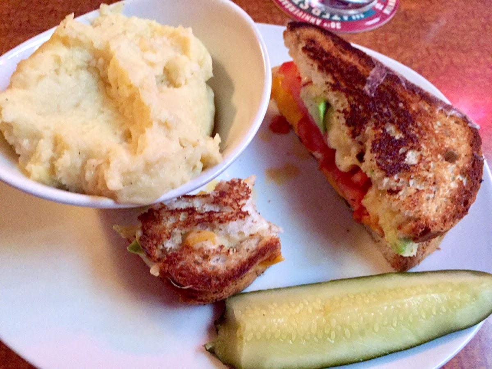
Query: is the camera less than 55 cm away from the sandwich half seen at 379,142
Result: yes
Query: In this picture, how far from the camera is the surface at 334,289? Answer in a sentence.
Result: In this image, the depth of the surface at 334,289 is roughly 22.7 cm.
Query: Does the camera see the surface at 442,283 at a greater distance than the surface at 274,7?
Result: no
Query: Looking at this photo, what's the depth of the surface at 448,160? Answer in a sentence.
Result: The range from the camera to the surface at 448,160 is 26.0 cm.
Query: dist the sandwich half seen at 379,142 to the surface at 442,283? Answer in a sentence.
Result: A straight line from the sandwich half seen at 379,142 to the surface at 442,283 would be 6.7 cm long.
